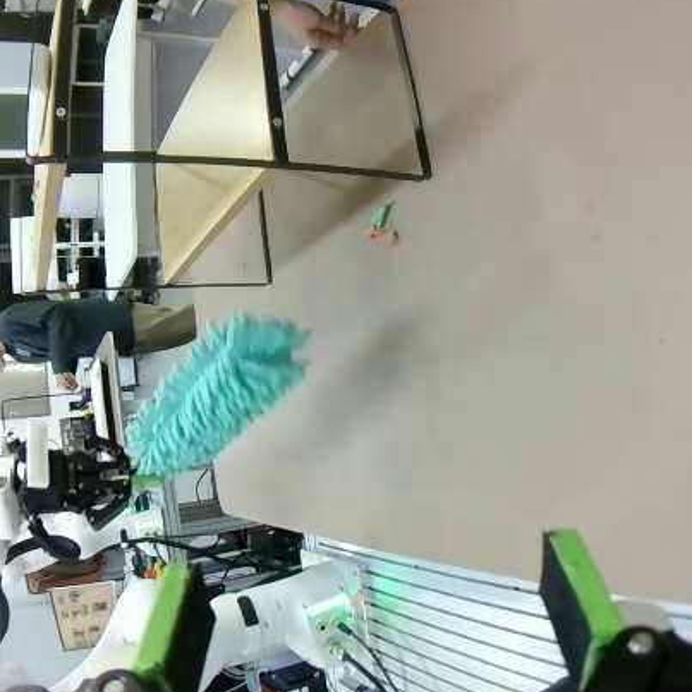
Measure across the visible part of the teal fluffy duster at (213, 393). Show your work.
Actual size ≈ 8.9 cm
Opposite edges: (185, 362), (245, 428)
Size in pixels = √((245 − 185)² + (428 − 362)²) = 89 px
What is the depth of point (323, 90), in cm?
73.2
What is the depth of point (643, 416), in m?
0.397
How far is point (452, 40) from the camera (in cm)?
52.0
